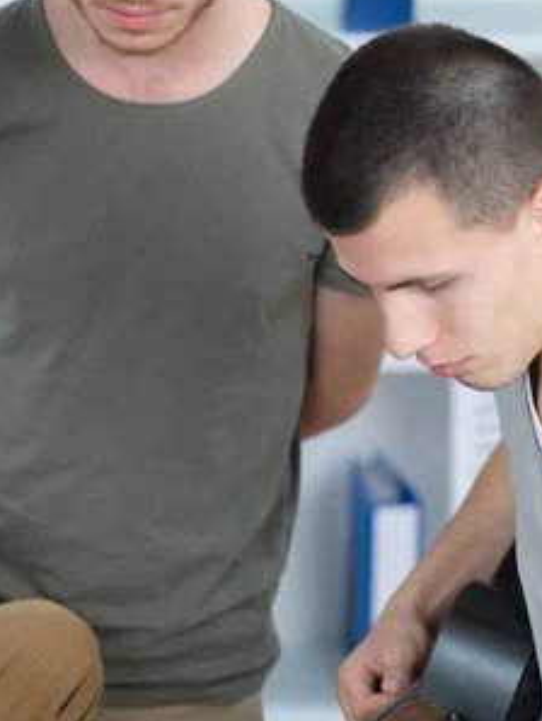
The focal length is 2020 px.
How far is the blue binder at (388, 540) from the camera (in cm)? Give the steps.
Edges: (362, 460), (357, 645)
True span ≈ 31.4 cm
Span in pixels = √((362 − 357)² + (645 − 460)²) = 185 px
Distance from the camera = focal length × true span / span in pixels = 2020 × 31.4 / 185 = 342.9 cm
